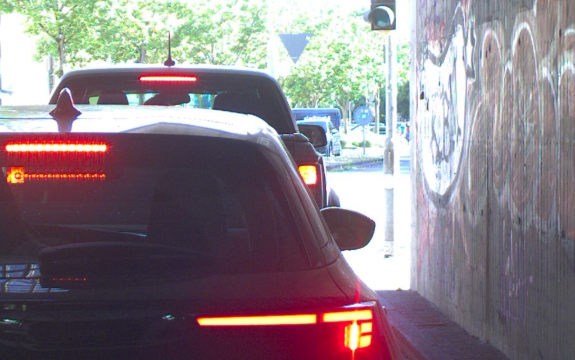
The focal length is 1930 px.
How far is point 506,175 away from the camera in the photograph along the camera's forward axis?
38.7ft

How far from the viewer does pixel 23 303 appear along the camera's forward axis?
4482mm

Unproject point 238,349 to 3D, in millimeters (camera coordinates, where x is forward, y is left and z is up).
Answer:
(4419, 113, -385)

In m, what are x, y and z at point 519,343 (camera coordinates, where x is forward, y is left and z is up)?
(11.41, -1.37, -0.96)

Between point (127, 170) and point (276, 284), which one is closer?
point (276, 284)

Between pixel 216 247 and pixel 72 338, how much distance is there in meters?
0.48

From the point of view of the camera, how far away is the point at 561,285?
10126 millimetres

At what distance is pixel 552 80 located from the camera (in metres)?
10.4

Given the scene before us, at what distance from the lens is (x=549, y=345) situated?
34.4ft

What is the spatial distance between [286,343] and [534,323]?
6653 millimetres

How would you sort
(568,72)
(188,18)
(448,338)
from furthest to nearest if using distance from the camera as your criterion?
(188,18)
(448,338)
(568,72)

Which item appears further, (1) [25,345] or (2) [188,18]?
(2) [188,18]

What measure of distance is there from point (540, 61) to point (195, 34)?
68.6m

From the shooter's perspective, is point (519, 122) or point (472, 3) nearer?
point (519, 122)

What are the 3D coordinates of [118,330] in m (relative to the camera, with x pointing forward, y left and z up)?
(4.28, 0.37, -0.33)

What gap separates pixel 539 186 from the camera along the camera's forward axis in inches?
421

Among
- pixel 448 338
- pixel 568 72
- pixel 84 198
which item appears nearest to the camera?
pixel 84 198

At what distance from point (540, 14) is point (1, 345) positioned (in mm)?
6610

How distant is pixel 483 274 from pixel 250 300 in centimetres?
844

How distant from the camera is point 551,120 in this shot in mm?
10429

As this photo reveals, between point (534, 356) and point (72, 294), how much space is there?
6.88 m

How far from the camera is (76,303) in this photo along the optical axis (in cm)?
437

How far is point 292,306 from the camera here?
4400 mm
